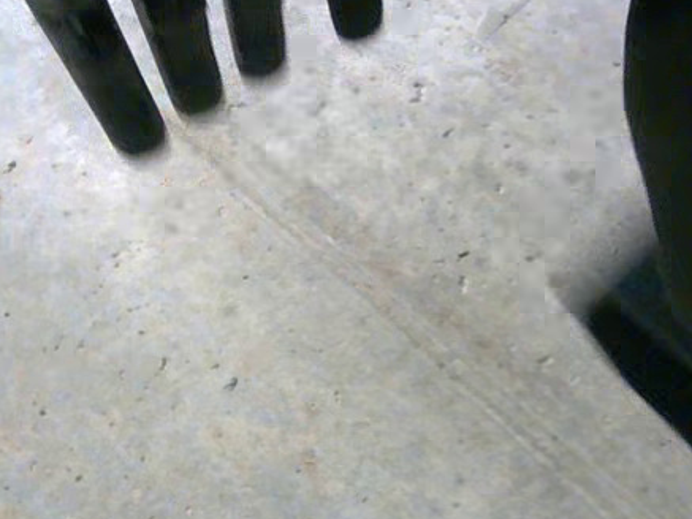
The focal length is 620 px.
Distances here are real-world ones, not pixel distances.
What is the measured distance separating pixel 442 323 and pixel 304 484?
16.6cm

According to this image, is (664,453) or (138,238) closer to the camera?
(664,453)

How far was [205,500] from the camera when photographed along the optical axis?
1.512ft

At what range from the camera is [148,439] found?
1.578ft

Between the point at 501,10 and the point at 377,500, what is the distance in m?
0.495

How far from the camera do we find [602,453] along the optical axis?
46.2cm

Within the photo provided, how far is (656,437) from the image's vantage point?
0.464 metres

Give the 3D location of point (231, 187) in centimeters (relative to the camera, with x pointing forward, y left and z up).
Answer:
(56.9, 10.3, 6.5)

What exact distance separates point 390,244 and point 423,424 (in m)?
0.156

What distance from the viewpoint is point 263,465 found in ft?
1.538

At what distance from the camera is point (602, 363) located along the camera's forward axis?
1.604ft

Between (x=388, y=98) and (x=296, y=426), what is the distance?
1.047 feet

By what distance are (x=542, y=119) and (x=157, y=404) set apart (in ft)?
1.398

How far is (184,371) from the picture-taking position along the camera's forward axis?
1.645 ft

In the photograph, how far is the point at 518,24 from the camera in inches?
24.92

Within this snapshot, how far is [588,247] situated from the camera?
1.740 ft

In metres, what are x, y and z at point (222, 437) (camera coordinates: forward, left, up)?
(0.479, 0.095, -0.137)

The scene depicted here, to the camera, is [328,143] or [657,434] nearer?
[657,434]

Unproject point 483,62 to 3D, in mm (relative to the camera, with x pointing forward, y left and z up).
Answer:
(615, -137, 196)

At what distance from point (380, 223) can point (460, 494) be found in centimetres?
23.2

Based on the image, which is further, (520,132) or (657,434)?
(520,132)
